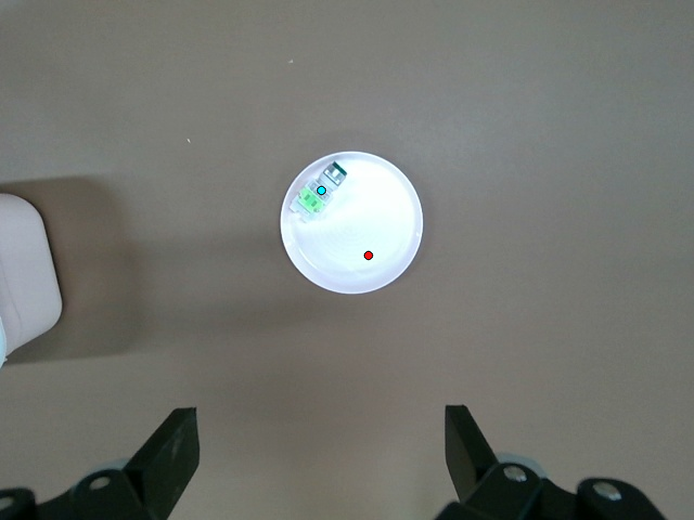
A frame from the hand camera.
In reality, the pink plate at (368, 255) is 0.185 metres wide.
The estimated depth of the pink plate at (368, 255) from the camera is 0.566 metres.
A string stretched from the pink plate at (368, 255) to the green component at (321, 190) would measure 0.109 metres.
